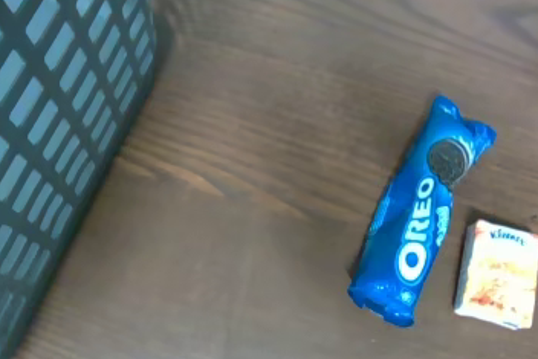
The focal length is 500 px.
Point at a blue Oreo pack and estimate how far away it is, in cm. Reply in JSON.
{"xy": [410, 223], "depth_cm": 38.6}
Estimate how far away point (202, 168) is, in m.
0.431
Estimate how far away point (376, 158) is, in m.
0.434
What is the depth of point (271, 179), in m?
0.428
